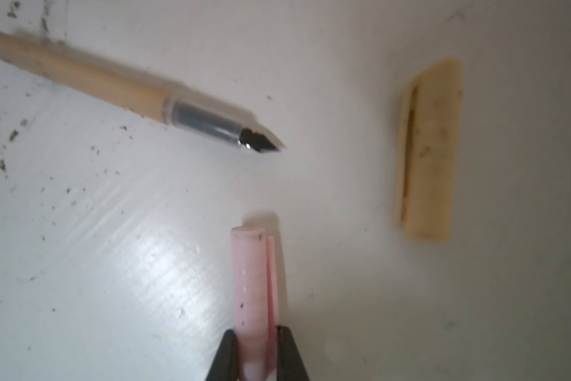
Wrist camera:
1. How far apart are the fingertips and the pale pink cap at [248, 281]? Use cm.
That's about 2.7 cm.
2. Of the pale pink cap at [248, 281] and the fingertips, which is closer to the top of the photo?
The pale pink cap at [248, 281] is closer to the top edge than the fingertips.
